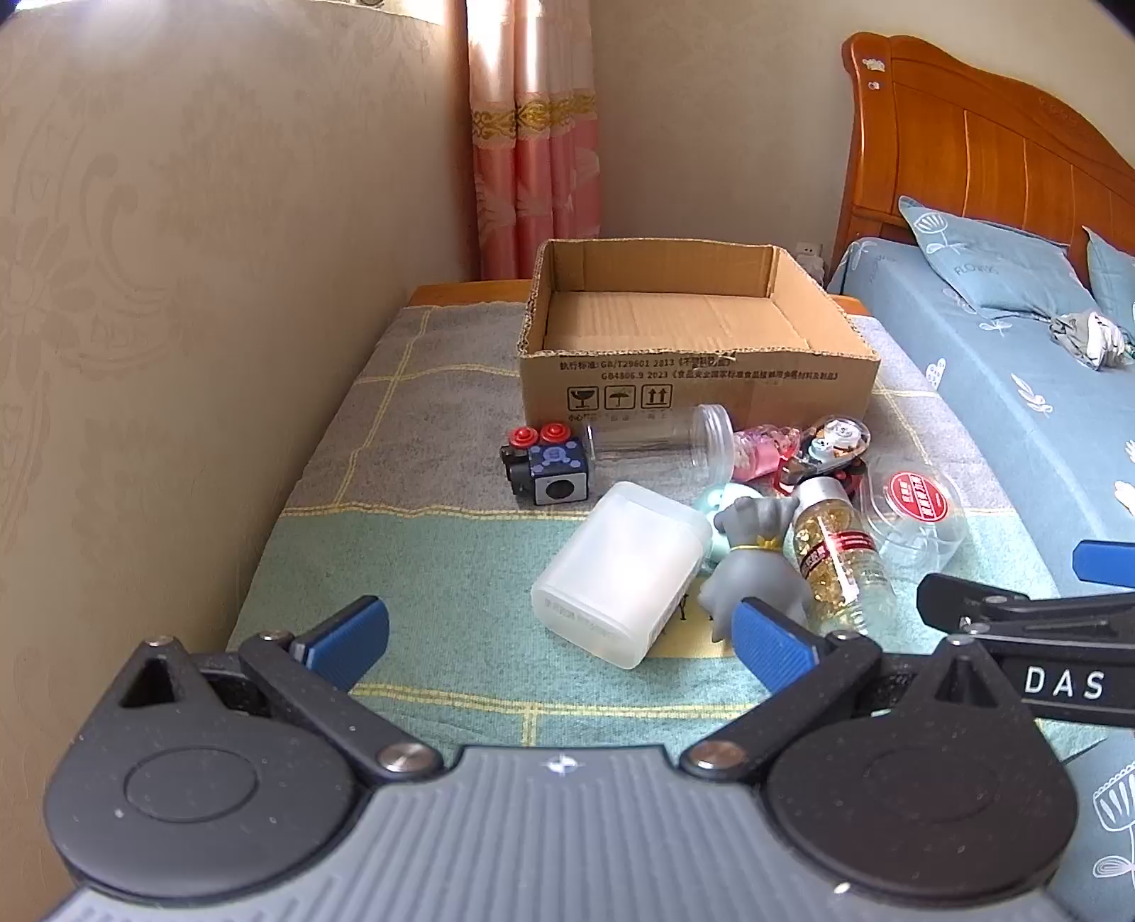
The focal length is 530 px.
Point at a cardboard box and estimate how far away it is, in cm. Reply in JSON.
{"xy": [632, 328], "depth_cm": 47.4}
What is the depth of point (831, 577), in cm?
24.8
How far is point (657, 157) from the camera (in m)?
1.25
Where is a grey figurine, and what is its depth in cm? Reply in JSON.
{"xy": [754, 568], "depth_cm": 24.8}
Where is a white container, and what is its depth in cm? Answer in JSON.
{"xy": [612, 587], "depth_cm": 24.6}
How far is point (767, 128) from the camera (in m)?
1.15
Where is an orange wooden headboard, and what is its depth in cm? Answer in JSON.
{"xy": [936, 103], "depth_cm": 88.3}
